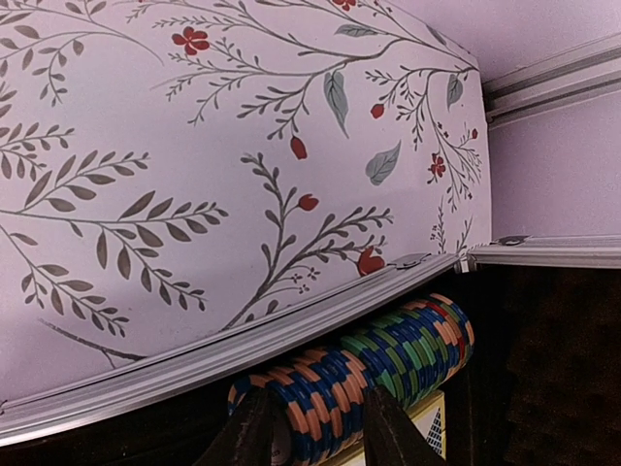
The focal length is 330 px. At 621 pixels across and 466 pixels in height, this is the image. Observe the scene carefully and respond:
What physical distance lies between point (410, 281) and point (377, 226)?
41 millimetres

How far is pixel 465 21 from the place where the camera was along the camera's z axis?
0.18 meters

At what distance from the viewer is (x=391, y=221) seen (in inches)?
6.18

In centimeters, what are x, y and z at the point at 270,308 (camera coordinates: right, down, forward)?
(-1.6, 3.0, 12.6)

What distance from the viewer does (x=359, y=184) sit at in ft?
0.49

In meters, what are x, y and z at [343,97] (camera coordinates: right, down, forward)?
(0.015, -0.063, 0.149)

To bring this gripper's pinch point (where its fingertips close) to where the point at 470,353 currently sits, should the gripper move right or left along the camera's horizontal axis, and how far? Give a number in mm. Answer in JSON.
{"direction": "right", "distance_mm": 64}

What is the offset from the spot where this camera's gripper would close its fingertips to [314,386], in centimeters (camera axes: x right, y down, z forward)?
(-0.1, -0.6, -0.3)

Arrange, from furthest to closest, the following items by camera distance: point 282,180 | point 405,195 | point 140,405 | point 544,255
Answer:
1. point 405,195
2. point 282,180
3. point 544,255
4. point 140,405

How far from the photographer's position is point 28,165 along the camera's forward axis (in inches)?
3.35

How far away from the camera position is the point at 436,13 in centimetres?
17.5

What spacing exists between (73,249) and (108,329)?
30 millimetres

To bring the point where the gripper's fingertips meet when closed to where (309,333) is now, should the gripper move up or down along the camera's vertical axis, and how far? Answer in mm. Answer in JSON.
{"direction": "up", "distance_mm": 21}

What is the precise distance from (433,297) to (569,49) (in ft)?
0.72

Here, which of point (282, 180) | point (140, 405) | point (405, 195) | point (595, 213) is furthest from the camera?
point (595, 213)

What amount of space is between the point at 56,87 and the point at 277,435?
0.14 m

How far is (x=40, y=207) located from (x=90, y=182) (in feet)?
0.07

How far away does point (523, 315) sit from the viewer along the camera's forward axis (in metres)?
0.12

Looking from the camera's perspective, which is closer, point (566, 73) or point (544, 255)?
point (544, 255)

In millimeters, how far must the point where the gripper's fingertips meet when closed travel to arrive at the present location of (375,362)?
23

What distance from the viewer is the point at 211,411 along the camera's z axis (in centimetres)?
10.6

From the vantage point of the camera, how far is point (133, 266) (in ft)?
0.34

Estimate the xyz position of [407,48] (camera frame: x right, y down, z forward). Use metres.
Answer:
(0.057, -0.110, 0.173)

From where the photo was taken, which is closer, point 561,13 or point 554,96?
point 561,13

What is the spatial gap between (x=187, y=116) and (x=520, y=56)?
0.24 meters

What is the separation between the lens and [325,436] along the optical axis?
8.3cm

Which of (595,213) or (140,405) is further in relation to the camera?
(595,213)
